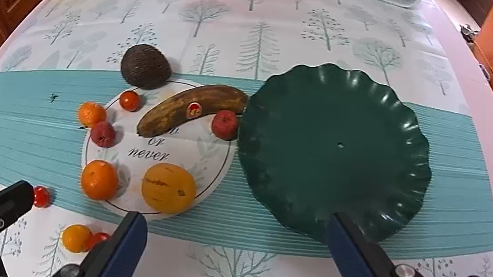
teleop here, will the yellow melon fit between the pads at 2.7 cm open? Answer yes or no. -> no
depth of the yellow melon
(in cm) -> 25.1 cm
